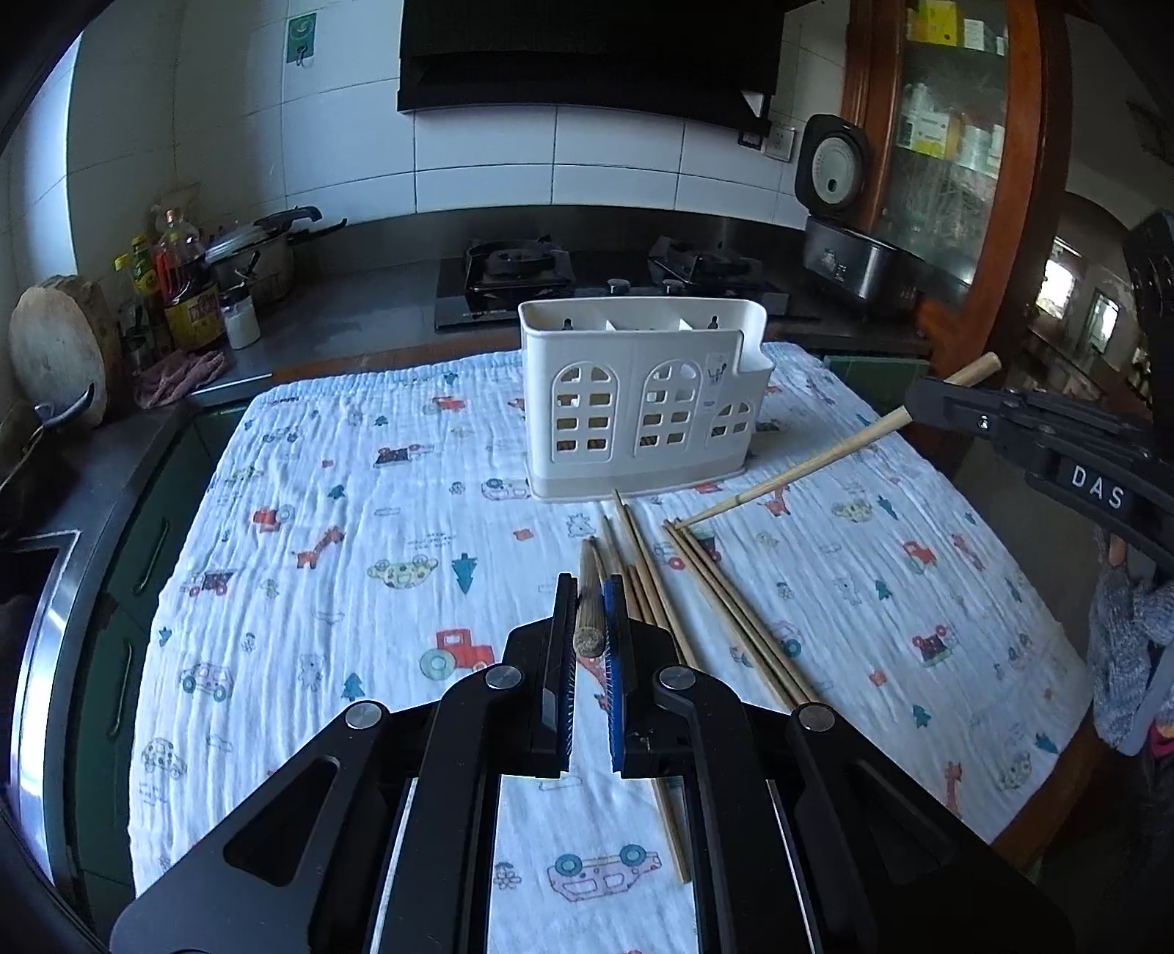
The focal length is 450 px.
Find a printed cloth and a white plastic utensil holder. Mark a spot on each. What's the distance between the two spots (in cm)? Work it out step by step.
Printed cloth: pixel (353, 558), depth ~ 29.6 cm
White plastic utensil holder: pixel (646, 401), depth ~ 31.0 cm
Offset in the image plane ~ 24.1 cm
Depth offset = 31.0 - 29.6 = 1.4 cm
Distance = sqrt(offset in the image plane**2 + depth offset**2) = sqrt(24.1**2 + 1.4**2) = 24.1 cm
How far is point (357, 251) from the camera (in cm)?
87.3
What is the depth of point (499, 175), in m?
0.88
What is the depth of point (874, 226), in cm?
98.1
